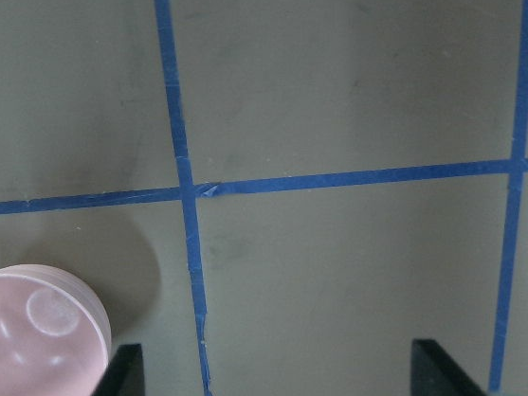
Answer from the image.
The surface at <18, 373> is 1.5cm above the tabletop.
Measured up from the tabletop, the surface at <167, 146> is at 0.0cm.
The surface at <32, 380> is 1.6cm above the tabletop.
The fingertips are 16.4cm off the tabletop.
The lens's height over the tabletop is 30.3cm.
